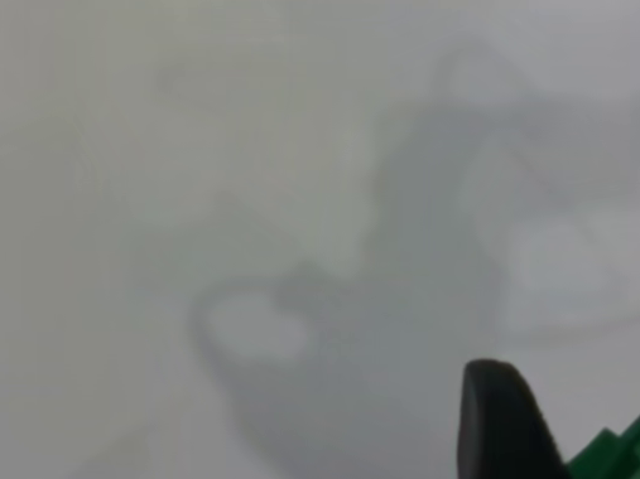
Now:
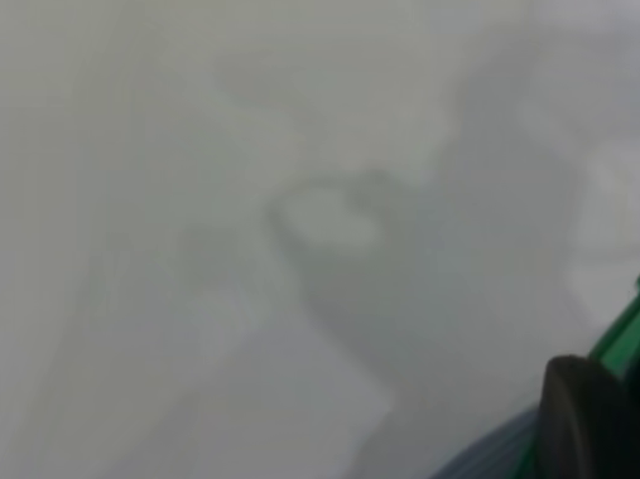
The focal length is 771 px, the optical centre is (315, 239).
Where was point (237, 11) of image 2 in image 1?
[132, 42]
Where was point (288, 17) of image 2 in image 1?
[184, 47]
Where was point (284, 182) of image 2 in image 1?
[180, 217]
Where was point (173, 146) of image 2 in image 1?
[63, 181]
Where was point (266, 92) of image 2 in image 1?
[162, 124]
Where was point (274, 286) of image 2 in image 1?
[169, 326]
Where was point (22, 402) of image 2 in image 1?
out of view
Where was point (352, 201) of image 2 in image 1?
[250, 235]
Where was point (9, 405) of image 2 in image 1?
out of view
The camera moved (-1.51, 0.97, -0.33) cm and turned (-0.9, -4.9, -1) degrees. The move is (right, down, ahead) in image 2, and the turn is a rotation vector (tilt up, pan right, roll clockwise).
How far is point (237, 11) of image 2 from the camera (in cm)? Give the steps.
Same point in image 1: (132, 42)
Lens distortion: small
Corrected for the turn = (132, 42) rotated by (0.9, 4.9, 1) degrees = (203, 30)
Parallax in x = 203 − 237 = -34 px
Pixels from centre = 203 − 315 = -112 px
Depth = (focal length × move right − pixels from centre × move ahead) ÷ parallax = (771 × (-1.51) − (-112) × (-0.33)) ÷ (-34) = (-1164.21 − 36.96) ÷ (-34) = -1201.17 ÷ (-34) = 35.3 cm
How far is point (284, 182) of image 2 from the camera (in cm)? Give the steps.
Same point in image 1: (180, 217)
Lens distortion: small
Corrected for the turn = (180, 217) rotated by (0.9, 4.9, 1) degrees = (248, 203)
Parallax in x = 248 − 284 = -36 px
Pixels from centre = 248 − 315 = -67 px
Depth = (focal length × move right − pixels from centre × move ahead) ÷ parallax = (771 × (-1.51) − (-67) × (-0.33)) ÷ (-36) = (-1164.21 − 22.11) ÷ (-36) = -1186.32 ÷ (-36) = 33.0 cm
